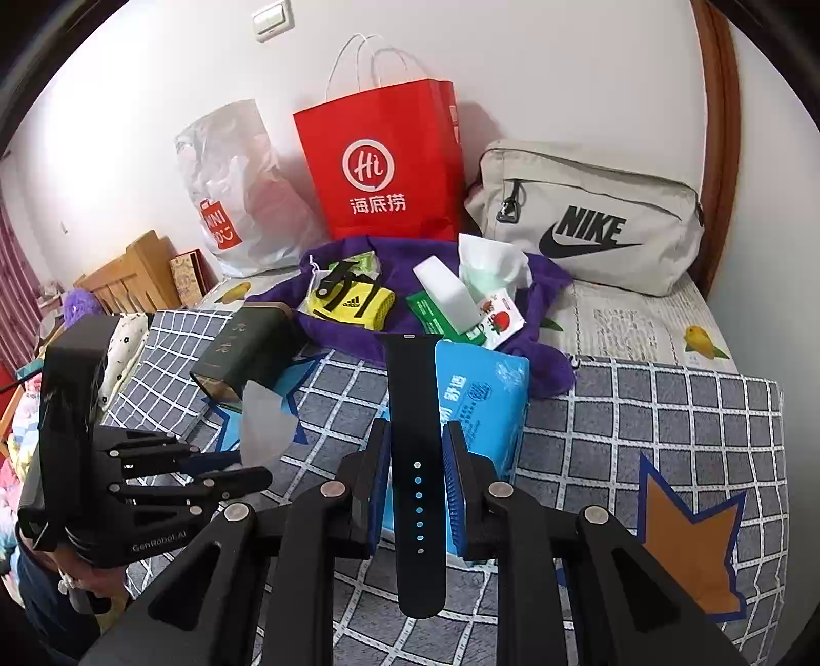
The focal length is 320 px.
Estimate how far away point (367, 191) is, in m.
0.44
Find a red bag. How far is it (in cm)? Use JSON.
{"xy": [383, 151], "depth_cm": 38.4}
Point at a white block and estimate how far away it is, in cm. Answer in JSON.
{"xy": [448, 292], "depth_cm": 28.9}
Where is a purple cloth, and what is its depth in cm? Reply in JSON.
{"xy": [551, 373], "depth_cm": 26.7}
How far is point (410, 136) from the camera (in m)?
0.36
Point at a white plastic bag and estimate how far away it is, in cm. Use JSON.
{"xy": [257, 225], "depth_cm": 44.6}
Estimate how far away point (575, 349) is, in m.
0.31
